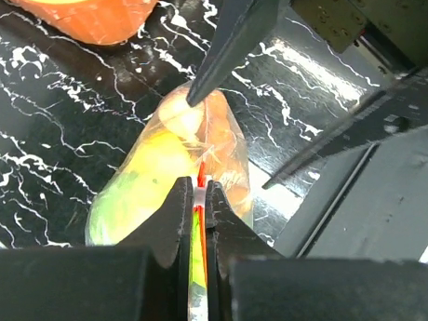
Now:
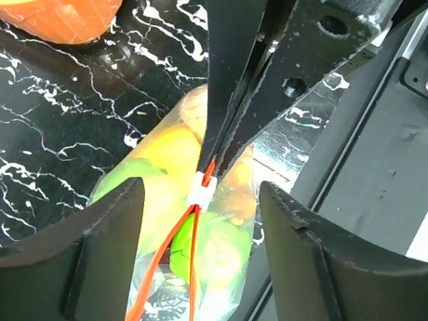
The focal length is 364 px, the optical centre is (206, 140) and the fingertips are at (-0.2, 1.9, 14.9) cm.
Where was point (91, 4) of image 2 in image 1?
[124, 9]
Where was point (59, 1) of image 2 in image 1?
[97, 5]
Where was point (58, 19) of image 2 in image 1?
[92, 21]
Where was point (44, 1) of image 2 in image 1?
[81, 4]
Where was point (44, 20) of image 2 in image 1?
[79, 21]
